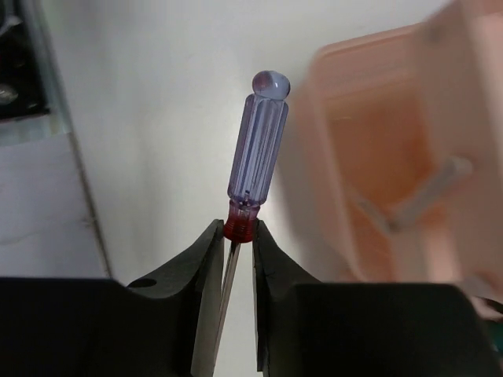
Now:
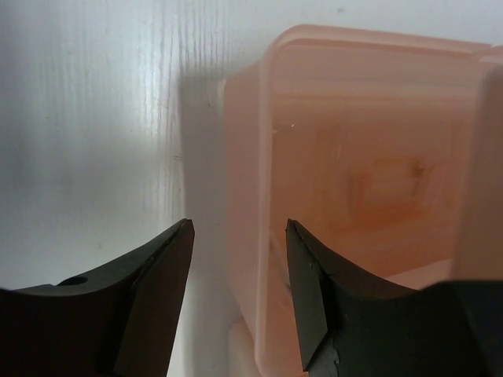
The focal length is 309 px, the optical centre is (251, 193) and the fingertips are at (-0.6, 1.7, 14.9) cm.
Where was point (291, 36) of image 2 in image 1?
[320, 54]
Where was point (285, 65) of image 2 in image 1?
[326, 76]
